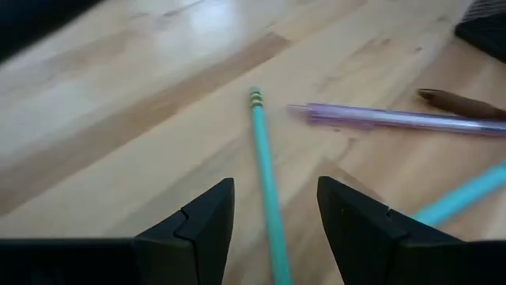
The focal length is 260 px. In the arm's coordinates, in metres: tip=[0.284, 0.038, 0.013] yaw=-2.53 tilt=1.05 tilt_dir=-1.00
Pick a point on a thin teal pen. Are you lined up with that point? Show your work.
Thin teal pen: at (265, 178)
Spot straight below the gripper: (272, 215)
Error right in the picture ~ -0.003 m
Error up in the picture ~ 0.022 m
Picture right, in the arm's axes = (cos(yaw), sin(yaw)) = (cos(-2.53), sin(-2.53)) = (-0.819, -0.574)
Picture up, in the arm's axes = (-sin(yaw), cos(yaw)) = (0.574, -0.819)
Move = error right * picture right + error up * picture up = -0.003 * (-0.819, -0.574) + 0.022 * (0.574, -0.819) = (0.015, -0.016) m
Target = tip + move = (0.284, 0.038) + (0.015, -0.016) = (0.299, 0.022) m
Distance to move = sqrt(0.015**2 + (-0.016)**2) = 0.022 m
Lined up (within 0.02 m)? 0.022 >= 0.02, so no
